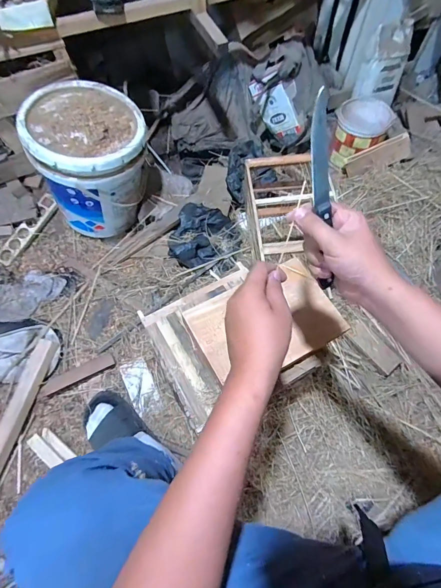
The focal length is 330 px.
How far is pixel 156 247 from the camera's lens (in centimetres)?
105.1

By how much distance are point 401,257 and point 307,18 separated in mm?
1017

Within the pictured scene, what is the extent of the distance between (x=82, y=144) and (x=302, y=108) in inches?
31.16

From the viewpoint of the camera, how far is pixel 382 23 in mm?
1108

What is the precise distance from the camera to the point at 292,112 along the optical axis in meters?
1.130

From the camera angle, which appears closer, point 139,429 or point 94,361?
point 139,429

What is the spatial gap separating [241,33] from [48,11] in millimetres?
807

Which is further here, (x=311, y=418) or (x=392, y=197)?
(x=392, y=197)

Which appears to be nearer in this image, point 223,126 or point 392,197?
point 392,197

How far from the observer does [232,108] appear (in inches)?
47.51

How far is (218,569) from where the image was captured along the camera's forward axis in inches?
10.47

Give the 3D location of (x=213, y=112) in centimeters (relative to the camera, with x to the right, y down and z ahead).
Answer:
(-2.7, -66.8, 120.4)

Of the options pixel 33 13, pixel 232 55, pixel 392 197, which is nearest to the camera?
pixel 33 13

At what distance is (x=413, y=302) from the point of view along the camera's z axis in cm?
35.1

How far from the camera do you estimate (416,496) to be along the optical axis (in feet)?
2.455

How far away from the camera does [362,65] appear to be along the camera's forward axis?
119.6 cm

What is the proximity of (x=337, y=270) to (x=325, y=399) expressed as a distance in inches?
21.76

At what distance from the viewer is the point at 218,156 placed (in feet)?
3.925

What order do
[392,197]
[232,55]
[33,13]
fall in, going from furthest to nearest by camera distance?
[232,55] > [392,197] > [33,13]

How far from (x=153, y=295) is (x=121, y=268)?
15.9 centimetres

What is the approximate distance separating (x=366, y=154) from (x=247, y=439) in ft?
3.643

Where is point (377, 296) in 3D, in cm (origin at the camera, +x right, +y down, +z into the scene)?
(17.5, 0.3, 36.5)

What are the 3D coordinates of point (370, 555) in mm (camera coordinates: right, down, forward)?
(181, 315, 394)
